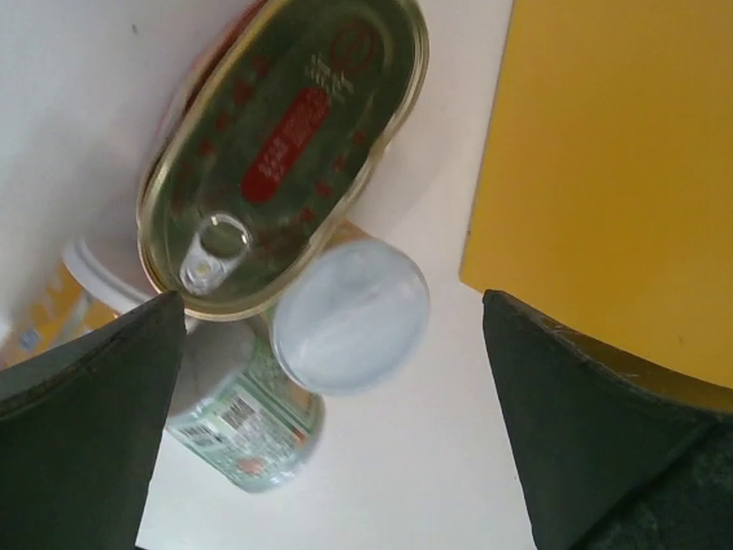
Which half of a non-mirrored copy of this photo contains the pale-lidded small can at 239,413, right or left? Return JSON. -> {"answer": "left"}
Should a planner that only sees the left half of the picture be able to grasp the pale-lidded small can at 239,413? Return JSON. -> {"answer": "yes"}
